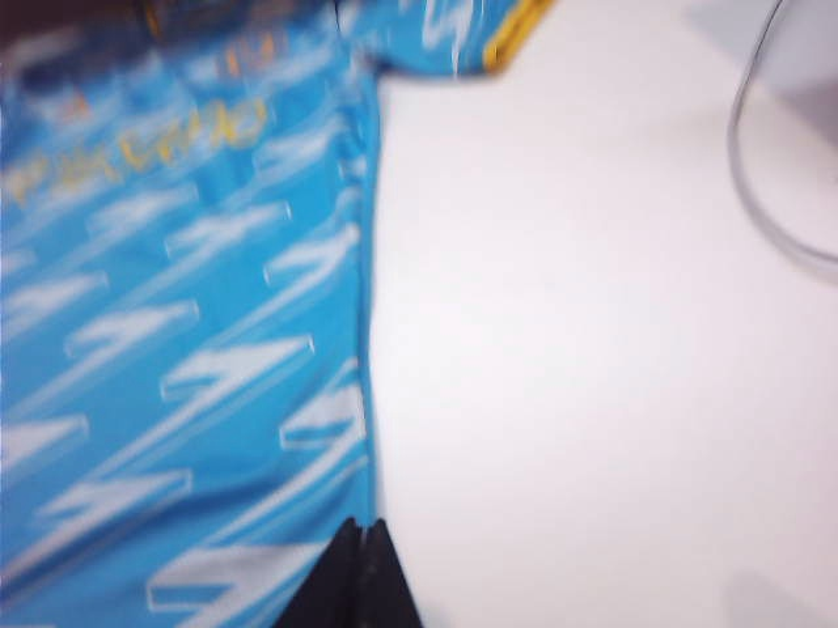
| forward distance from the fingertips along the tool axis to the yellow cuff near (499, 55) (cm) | 42 |
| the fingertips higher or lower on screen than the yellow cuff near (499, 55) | lower |
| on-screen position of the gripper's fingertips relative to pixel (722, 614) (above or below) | above |
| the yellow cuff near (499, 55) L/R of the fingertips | right |
